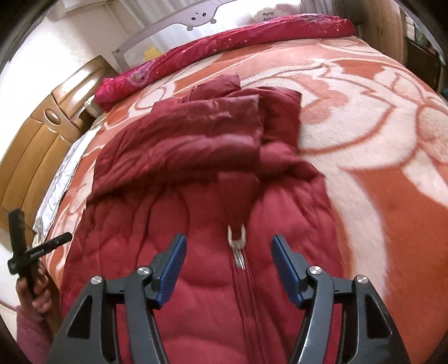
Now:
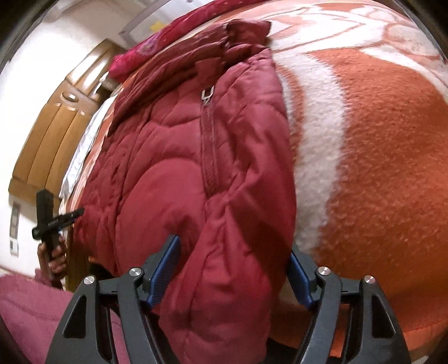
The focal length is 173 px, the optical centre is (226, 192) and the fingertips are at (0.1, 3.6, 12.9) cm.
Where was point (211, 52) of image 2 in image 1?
[242, 159]
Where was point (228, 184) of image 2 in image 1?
out of view
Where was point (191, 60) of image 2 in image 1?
[210, 163]
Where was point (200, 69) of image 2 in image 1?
[225, 188]
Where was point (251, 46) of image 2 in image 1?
[299, 160]
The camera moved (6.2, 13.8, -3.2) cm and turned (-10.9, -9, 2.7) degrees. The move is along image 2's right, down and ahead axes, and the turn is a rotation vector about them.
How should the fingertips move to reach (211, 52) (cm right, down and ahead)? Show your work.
Same point in image 1: (242, 159)
Lens distortion: too large to triangulate
Depth by eye ≈ 19.0 cm
Right of the camera ≈ -2.3 cm
Down from the camera ≈ -20.4 cm
Offset = (right, down, depth) - fingertips = (-2.3, -20.4, 19.0) - (0.1, 3.6, 12.9) = (-2.4, -24.0, 6.1) cm
If I closed now, would that point be between the fingertips? no
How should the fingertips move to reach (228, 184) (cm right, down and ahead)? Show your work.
Same point in image 1: out of view, so can't triangulate
Depth by eye ≈ 11.2 cm
Right of the camera = (x - centre x) · depth / focal length = (228 - 226) · 11.2 / 173 = 0.1 cm
Down from the camera = (y - centre y) · depth / focal length = (184 - 192) · 11.2 / 173 = -0.5 cm
Offset = (right, down, depth) - fingertips = (0.1, -0.5, 11.2) - (0.1, 3.6, 12.9) = (0.0, -4.1, -1.7) cm
If I closed now, would that point be between the fingertips? no
